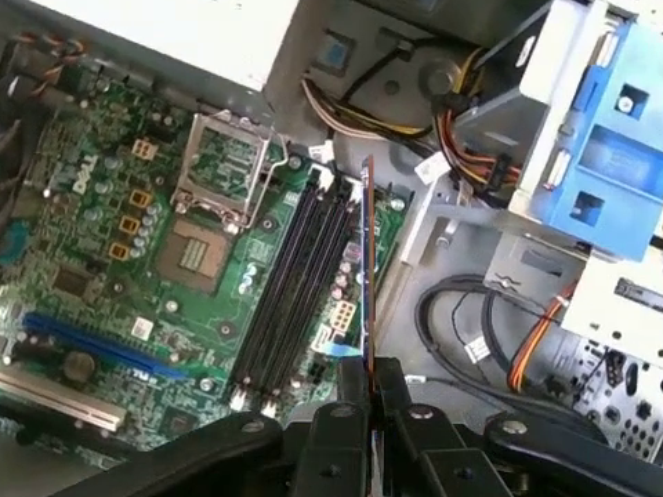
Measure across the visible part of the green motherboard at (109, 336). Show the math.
Real size ≈ 20.6 cm
Endpoints: (61, 450), (183, 164)
Apparent size = √((183 − 61)² + (450 − 164)²) = 311 px
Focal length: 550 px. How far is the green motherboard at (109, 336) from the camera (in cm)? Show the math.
Depth = focal length × real size / apparent size = 550 × 20.6 / 311 = 36.4 cm
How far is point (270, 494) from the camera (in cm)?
10.4
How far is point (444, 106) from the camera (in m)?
0.30
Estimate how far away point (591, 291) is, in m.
0.21
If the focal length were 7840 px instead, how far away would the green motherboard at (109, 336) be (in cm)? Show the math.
Depth = focal length × real size / apparent size = 7840 × 20.6 / 311 = 519.3 cm
